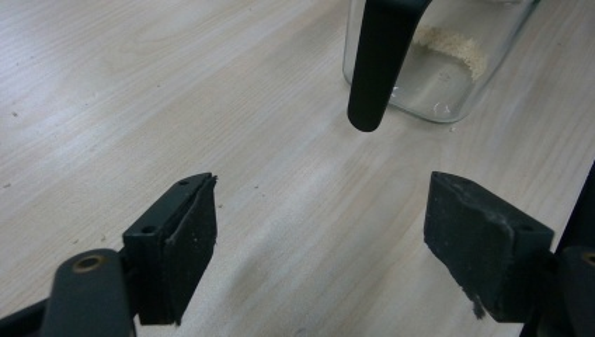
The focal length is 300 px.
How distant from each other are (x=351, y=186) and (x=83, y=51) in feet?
0.657

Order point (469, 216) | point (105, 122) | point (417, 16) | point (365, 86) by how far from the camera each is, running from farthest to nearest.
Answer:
point (105, 122) → point (365, 86) → point (417, 16) → point (469, 216)

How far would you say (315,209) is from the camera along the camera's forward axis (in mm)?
137

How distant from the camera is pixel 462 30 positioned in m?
0.199

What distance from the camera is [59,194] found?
5.61 inches

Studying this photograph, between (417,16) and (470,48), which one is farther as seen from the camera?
(470,48)

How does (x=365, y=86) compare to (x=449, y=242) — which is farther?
(x=365, y=86)

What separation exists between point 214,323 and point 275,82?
131 millimetres

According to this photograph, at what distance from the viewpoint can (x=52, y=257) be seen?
4.97 inches

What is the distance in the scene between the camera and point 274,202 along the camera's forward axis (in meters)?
0.139

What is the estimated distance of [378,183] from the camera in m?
0.143

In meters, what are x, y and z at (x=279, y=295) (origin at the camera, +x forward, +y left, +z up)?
(0.117, 0.006, -0.049)

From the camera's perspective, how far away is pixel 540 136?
0.154 metres

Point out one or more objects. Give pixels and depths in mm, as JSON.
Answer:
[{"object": "jar", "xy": [438, 63], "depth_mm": 181}]

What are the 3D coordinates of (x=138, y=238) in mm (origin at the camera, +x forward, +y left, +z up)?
(62, 33, -14)

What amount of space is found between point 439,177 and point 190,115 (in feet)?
0.435

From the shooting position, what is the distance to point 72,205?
139 mm

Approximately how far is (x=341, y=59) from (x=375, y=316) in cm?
14.8
